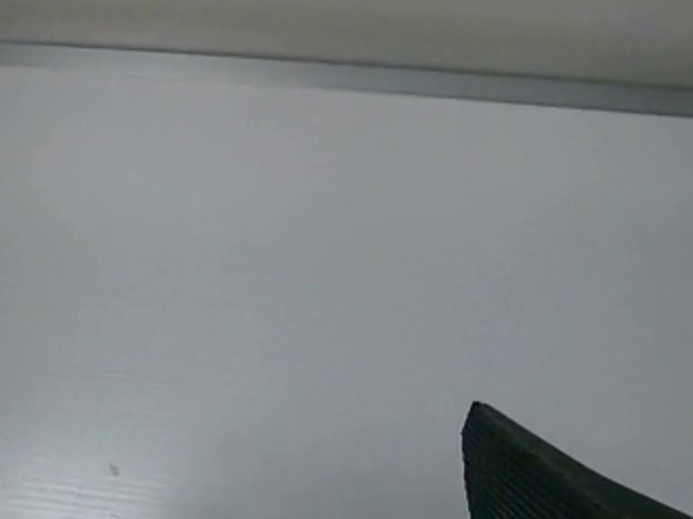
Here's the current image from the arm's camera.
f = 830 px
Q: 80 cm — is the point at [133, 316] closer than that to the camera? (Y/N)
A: Y.
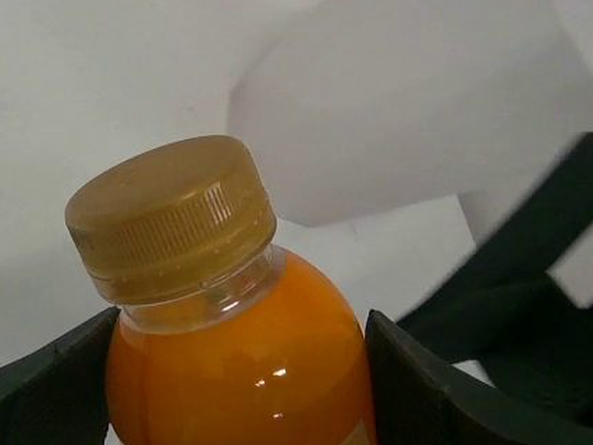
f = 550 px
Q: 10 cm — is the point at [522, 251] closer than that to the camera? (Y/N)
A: N.
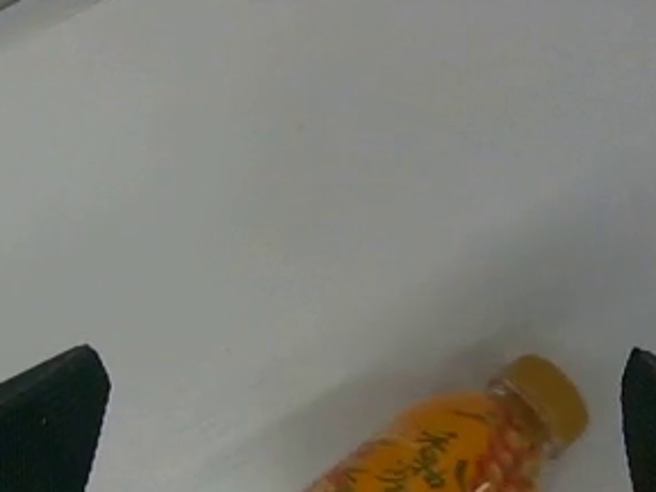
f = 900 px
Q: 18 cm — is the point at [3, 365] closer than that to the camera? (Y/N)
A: N.
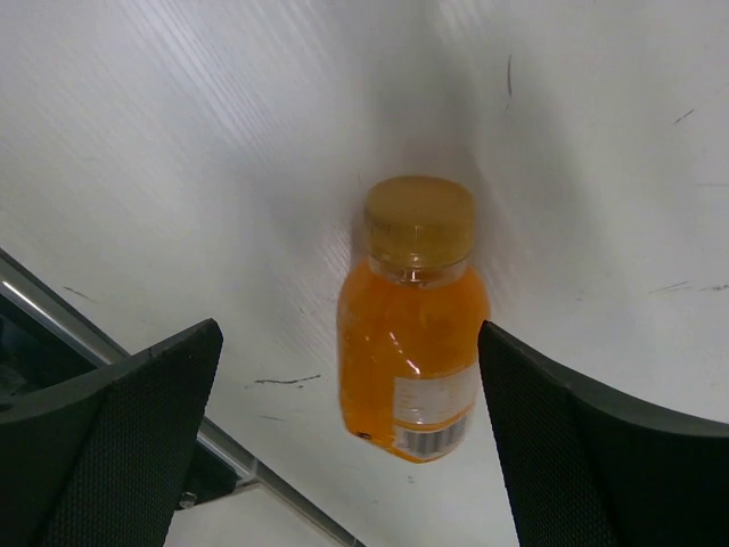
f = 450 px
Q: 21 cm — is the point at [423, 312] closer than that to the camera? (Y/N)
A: Y.
